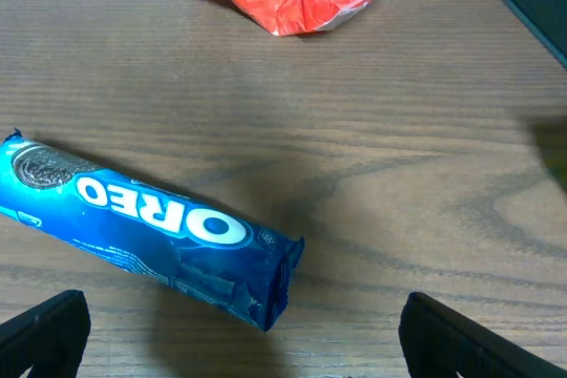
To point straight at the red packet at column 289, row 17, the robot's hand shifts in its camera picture up.
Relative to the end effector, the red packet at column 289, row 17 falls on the right.
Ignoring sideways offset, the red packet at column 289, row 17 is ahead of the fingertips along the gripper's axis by one hundred ninety-six millimetres.
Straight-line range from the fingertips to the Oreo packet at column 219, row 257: sixty-three millimetres.
